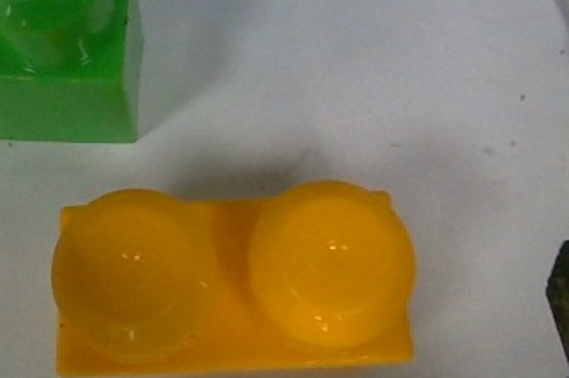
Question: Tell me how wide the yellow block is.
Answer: Probably around 3.0 cm.

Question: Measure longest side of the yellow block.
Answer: 5.7 cm end to end.

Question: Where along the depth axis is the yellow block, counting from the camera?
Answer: It's roughly 12.3 cm from the lens.

